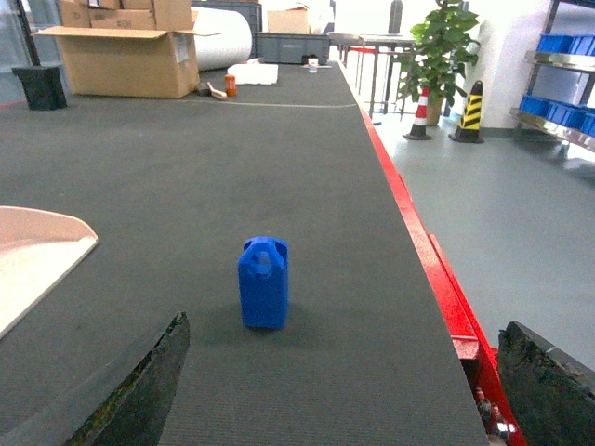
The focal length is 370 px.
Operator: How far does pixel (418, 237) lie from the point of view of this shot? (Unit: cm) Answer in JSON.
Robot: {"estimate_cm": 57.2}
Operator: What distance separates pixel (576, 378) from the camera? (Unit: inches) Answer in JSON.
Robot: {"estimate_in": 2.9}
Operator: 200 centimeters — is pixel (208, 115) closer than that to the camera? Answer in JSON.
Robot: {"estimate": true}
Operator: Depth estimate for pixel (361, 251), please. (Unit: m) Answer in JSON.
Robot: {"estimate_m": 0.531}
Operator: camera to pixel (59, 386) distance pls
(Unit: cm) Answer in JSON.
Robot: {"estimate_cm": 32.5}
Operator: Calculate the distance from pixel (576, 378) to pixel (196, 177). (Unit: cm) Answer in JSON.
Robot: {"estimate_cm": 77.5}
